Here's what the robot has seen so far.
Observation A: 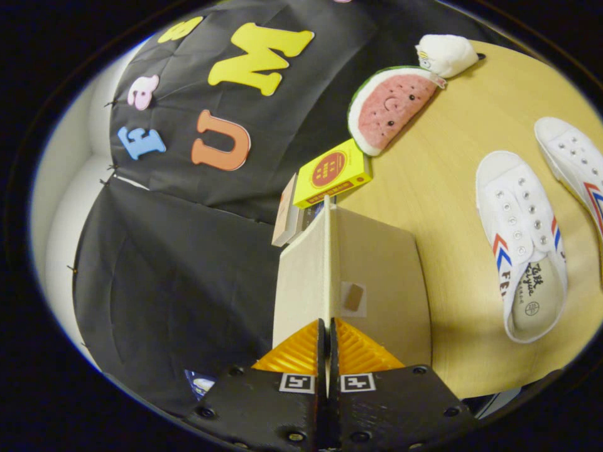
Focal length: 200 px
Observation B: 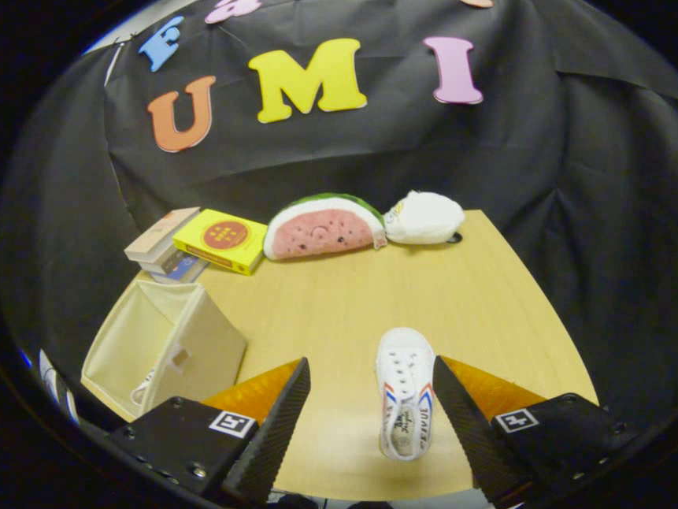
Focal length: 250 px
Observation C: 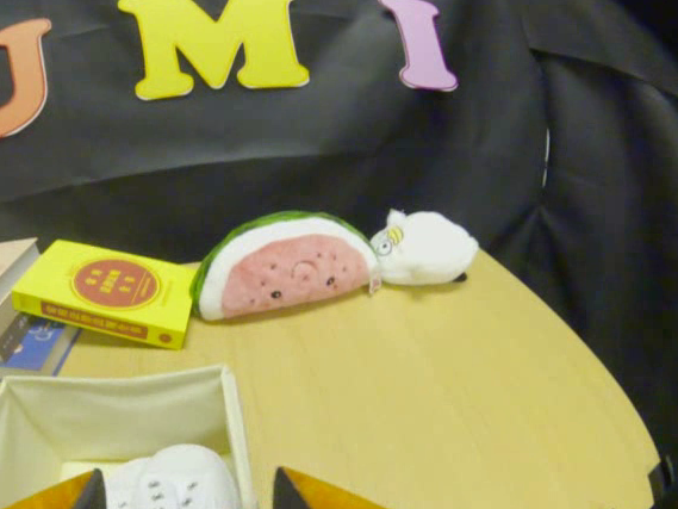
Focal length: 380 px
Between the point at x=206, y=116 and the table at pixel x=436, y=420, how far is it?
About 28 inches, straight-line.
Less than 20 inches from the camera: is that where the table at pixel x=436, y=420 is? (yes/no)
yes
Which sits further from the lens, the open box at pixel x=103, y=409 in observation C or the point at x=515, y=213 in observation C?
The point at x=515, y=213 in observation C is deeper.
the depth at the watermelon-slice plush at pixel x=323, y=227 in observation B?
I'd say 23 inches.
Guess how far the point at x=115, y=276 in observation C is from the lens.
Roughly 19 inches.
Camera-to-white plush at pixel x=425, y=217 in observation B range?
Close to 21 inches.
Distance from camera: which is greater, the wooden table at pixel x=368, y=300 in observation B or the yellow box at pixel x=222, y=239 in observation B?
I think the yellow box.
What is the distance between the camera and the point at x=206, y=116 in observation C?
Somewhere near 28 inches.
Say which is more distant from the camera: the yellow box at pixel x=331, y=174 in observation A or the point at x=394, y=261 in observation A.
The more distant is the yellow box at pixel x=331, y=174 in observation A.
